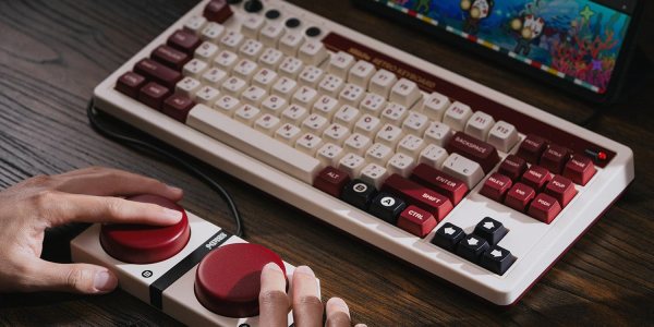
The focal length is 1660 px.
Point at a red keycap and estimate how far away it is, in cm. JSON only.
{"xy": [418, 195], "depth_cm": 109.3}
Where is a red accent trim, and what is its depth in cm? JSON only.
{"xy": [464, 96], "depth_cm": 117.5}
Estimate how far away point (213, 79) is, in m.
1.184
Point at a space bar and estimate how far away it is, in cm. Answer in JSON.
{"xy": [253, 143], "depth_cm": 114.0}
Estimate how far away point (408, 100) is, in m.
1.166
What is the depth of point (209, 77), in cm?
118.4
